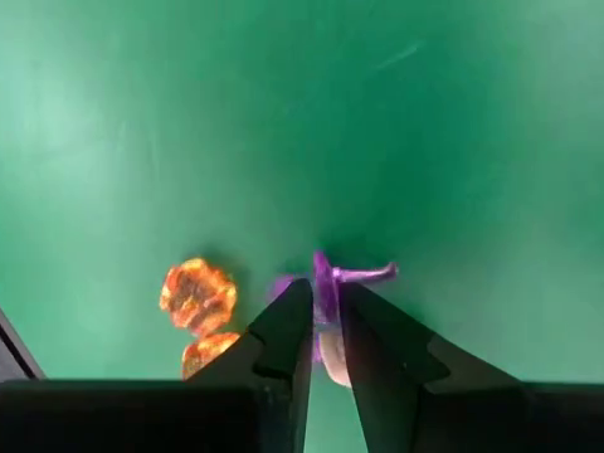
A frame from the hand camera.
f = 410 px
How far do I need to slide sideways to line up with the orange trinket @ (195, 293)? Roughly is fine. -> 0.04 m to the left
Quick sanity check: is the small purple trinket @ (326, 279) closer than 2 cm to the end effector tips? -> yes
